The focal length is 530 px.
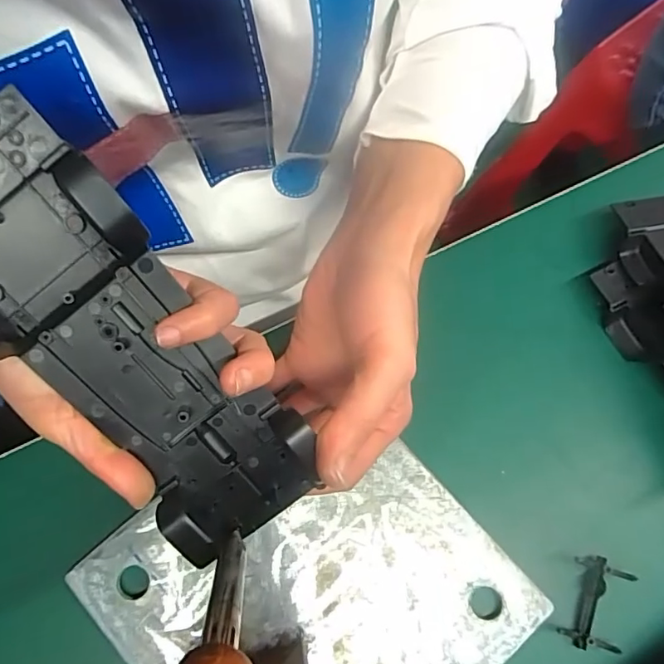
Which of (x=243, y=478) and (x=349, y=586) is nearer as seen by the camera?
(x=243, y=478)

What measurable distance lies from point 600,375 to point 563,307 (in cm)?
5.0

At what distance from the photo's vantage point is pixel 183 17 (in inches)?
8.10

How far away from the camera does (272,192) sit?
363mm

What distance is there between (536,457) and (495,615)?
95 mm

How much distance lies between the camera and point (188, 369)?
8.74 inches

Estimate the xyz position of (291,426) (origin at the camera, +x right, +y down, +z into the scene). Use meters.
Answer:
(-0.018, 0.041, 0.223)

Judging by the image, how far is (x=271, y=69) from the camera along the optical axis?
23.4 centimetres

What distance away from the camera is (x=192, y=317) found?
0.202m

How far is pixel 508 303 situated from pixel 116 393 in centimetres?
25.9

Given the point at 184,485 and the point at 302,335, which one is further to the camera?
the point at 302,335

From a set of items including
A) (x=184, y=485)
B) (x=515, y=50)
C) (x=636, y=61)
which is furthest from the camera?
(x=636, y=61)

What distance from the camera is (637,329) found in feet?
1.152

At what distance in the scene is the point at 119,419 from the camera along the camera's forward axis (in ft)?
0.717

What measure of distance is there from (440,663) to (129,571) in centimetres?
17.9

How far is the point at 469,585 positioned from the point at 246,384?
0.622 ft

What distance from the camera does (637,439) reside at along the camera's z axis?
1.105 feet

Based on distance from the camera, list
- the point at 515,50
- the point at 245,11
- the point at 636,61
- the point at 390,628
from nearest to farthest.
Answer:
the point at 245,11 → the point at 390,628 → the point at 515,50 → the point at 636,61

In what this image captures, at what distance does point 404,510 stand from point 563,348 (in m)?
0.149

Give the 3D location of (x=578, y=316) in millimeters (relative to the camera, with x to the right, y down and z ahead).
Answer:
(159, -8, 362)

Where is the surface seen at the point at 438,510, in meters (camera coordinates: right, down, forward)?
(0.061, 0.105, 0.304)

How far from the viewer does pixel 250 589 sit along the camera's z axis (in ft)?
0.910

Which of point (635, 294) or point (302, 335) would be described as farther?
point (635, 294)
